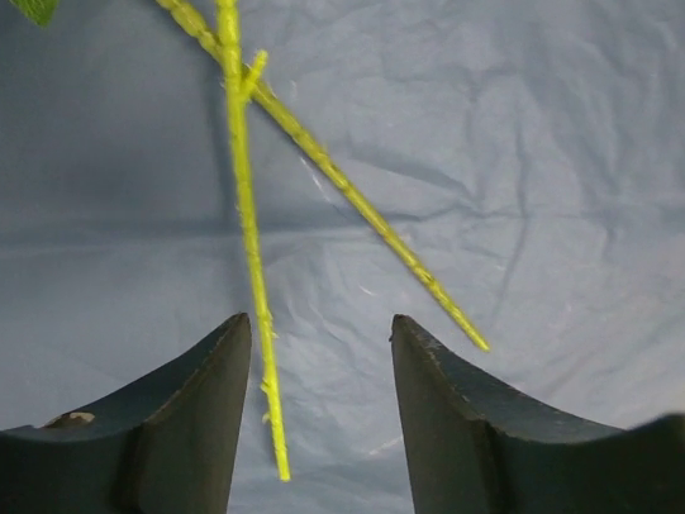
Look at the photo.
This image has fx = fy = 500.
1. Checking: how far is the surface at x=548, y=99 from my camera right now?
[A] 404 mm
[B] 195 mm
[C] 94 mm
[B] 195 mm
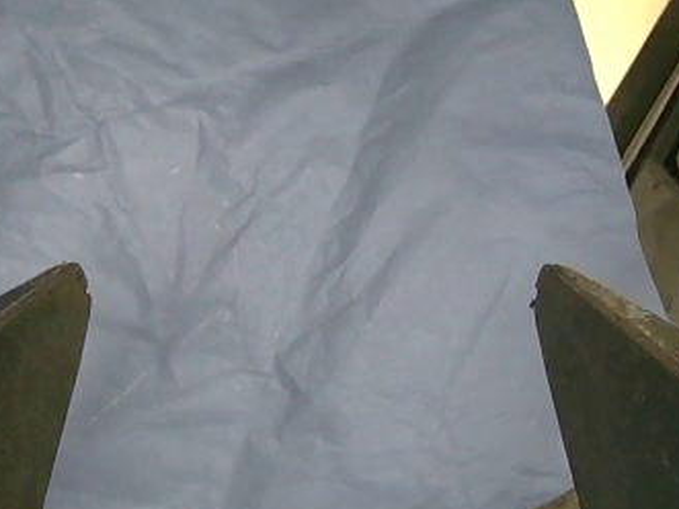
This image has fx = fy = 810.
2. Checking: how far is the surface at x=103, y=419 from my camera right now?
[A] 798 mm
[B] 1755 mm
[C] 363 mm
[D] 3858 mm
[C] 363 mm
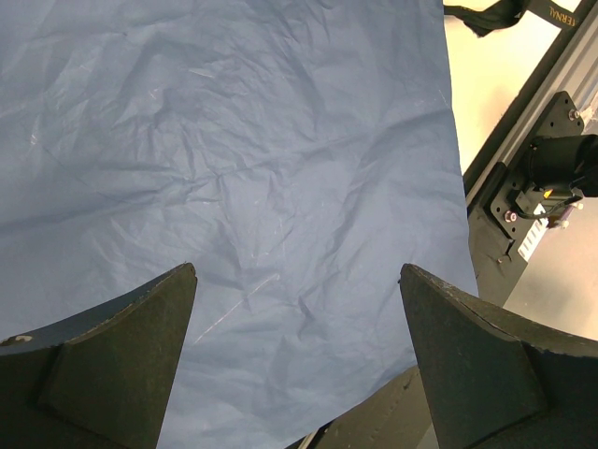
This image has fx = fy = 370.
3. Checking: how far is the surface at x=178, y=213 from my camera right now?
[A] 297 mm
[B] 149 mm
[A] 297 mm
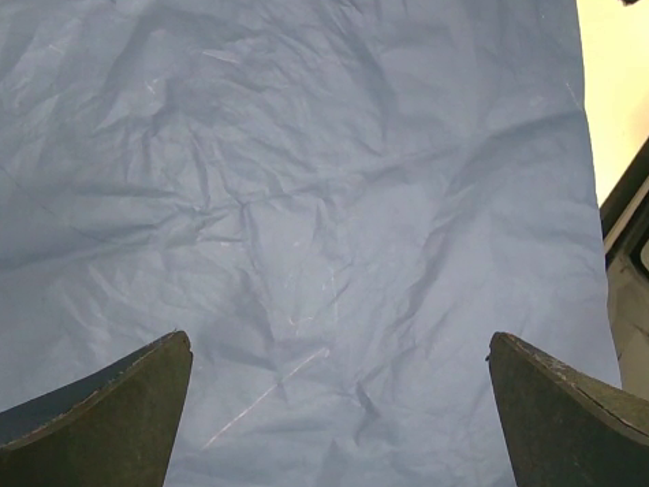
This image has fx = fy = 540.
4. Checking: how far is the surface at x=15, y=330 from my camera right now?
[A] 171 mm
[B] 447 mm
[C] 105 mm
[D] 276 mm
[D] 276 mm
